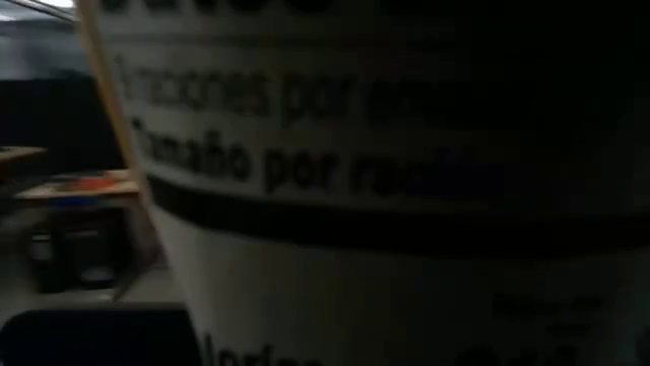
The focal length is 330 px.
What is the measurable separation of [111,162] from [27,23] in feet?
6.300

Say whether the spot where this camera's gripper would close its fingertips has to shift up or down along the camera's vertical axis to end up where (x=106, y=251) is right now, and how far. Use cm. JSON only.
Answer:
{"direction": "down", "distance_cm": 51.9}

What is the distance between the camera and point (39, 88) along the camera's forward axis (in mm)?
4008

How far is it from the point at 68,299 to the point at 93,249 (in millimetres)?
419

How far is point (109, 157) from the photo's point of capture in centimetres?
417.7

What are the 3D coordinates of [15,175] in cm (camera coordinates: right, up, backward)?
(-315.0, 10.7, -329.1)

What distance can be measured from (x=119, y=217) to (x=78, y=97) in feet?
7.506

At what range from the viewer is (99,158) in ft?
13.584

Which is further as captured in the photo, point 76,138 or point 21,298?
point 76,138

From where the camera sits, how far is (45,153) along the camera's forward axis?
12.344 feet

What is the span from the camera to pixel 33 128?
3.948 m

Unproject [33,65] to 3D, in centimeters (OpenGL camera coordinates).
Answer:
(-371.5, 151.9, -411.1)

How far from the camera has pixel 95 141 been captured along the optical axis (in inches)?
163.03

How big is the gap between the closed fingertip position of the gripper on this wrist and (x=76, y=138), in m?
5.106

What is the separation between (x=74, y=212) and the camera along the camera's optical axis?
292.1cm

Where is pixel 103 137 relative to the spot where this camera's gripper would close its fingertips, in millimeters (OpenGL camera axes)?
(-2876, 635, -4057)

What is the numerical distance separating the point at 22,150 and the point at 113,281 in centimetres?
191.1

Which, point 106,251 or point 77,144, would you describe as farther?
point 77,144

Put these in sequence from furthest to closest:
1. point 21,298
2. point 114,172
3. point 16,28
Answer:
point 16,28, point 114,172, point 21,298

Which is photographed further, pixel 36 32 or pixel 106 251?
pixel 36 32

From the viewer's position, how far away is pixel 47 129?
3.991 m

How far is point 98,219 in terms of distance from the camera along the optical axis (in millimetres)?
2795

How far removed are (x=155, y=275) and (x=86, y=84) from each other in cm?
287.4

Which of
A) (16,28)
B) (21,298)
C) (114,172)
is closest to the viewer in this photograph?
(21,298)

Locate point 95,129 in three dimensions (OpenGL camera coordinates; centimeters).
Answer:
(-294.6, 71.8, -414.8)

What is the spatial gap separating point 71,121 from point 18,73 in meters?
0.893
